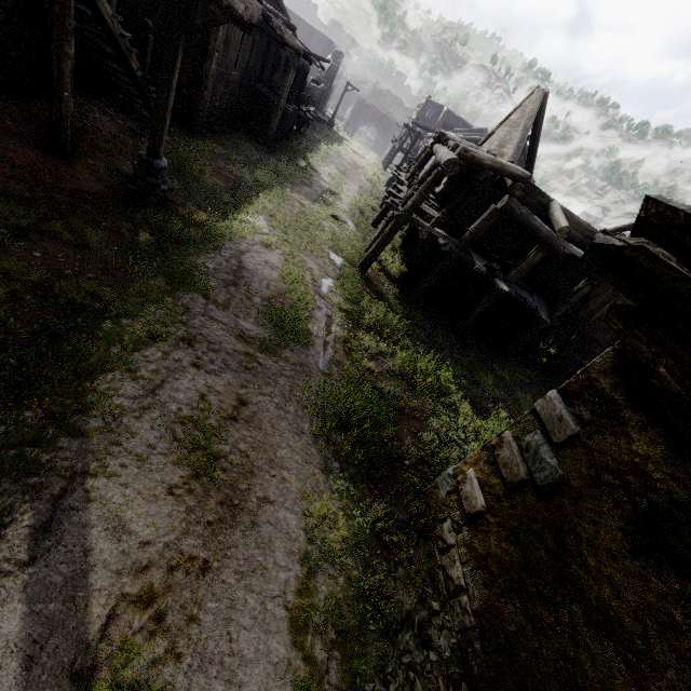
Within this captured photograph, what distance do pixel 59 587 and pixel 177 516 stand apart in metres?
1.10

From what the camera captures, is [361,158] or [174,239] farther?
[361,158]

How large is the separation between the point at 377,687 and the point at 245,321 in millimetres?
6119

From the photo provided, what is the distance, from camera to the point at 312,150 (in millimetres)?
25438

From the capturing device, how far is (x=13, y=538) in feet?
10.2

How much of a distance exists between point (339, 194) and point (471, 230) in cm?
991

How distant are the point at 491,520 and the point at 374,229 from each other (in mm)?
16942

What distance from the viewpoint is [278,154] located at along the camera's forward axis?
20.0m

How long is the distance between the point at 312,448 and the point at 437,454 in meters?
3.14

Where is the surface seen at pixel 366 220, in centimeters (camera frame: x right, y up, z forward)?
(121, 719, 1992)

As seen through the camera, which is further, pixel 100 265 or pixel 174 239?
pixel 174 239

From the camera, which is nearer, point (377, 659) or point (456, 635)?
point (377, 659)

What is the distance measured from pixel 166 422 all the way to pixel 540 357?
18.0m

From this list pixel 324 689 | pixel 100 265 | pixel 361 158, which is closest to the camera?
pixel 324 689

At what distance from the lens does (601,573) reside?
345 centimetres

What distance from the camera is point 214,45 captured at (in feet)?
44.5

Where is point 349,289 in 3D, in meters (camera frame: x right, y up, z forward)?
(0.12, 1.83, 11.40)

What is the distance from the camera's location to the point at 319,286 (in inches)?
409

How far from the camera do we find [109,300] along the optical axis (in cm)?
604

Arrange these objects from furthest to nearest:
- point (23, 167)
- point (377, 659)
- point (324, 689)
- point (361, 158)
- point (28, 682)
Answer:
point (361, 158) > point (23, 167) > point (377, 659) > point (324, 689) > point (28, 682)

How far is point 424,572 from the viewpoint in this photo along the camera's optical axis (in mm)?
5164

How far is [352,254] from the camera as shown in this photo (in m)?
14.1

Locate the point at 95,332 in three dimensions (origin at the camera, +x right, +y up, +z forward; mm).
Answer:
(-3894, 210, 5383)
